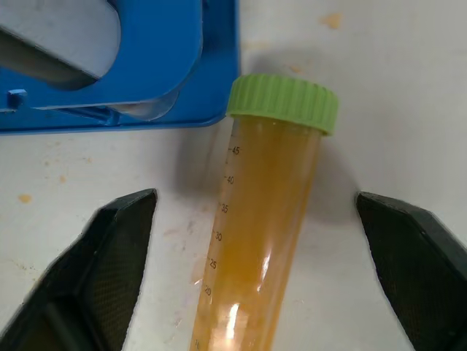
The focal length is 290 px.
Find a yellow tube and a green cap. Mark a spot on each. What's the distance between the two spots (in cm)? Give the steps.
Yellow tube: at (273, 153), depth: about 8.4 cm
Green cap: at (299, 102), depth: about 8.1 cm
Offset across the image: about 1.6 cm
Depth offset = 8.4 - 8.1 = 0.3 cm
Straight-line distance = sqrt(offset across the image^2 + depth offset^2) = sqrt(1.6^2 + 0.3^2) = 1.6 cm
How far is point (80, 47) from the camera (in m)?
0.063
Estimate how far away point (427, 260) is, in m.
0.066
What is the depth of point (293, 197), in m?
0.088
